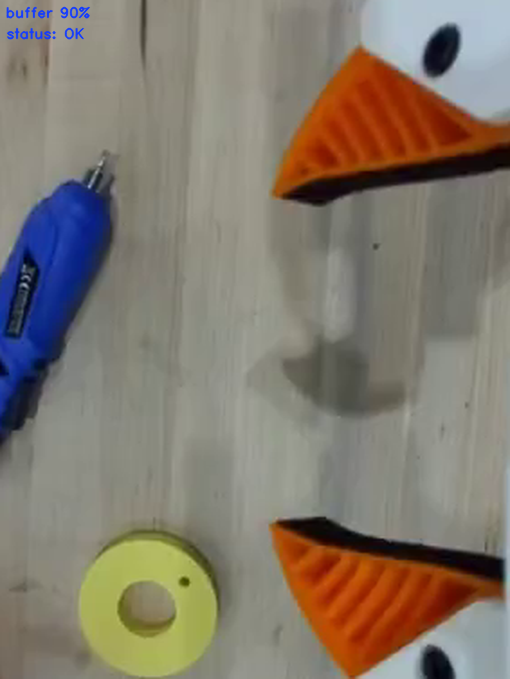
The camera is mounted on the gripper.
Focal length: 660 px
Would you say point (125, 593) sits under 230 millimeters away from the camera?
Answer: no
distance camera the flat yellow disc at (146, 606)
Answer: 414 millimeters
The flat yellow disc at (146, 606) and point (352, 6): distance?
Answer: 389 millimeters
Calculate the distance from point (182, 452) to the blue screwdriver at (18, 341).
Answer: 119 millimeters
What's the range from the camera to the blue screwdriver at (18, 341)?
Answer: 377 millimeters
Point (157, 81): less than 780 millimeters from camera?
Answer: yes
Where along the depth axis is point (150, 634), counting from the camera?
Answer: 401 millimeters
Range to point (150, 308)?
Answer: 413 millimeters
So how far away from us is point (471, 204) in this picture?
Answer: 399 millimeters
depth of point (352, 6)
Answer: 402 millimeters
